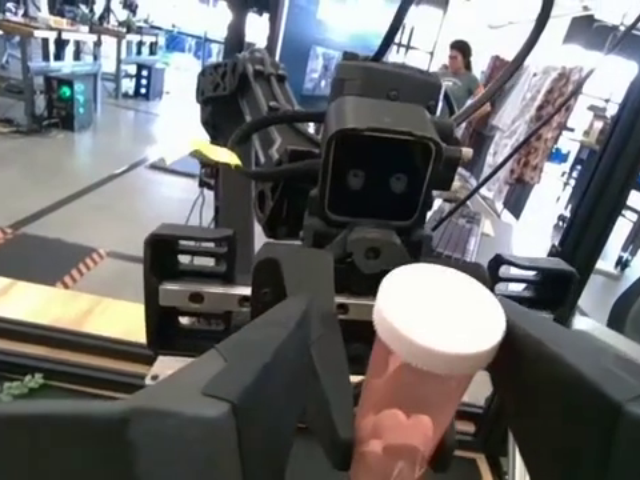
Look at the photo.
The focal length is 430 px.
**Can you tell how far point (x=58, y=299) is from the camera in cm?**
66

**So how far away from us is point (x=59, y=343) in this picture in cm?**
57

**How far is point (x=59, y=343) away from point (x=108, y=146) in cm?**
393

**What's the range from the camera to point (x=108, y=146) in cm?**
403

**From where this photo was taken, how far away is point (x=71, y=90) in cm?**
410

